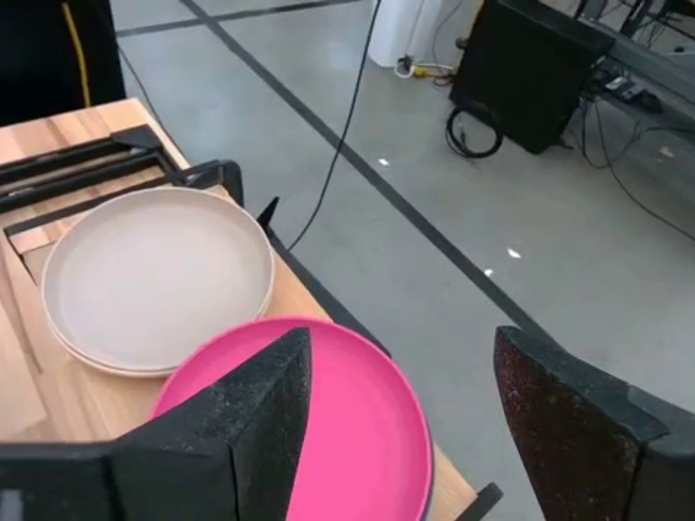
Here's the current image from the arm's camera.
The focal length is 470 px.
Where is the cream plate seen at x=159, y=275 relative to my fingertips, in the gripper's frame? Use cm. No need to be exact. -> left: 21 cm, down: 11 cm and forward: 31 cm
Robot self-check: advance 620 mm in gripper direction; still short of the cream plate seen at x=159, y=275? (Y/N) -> N
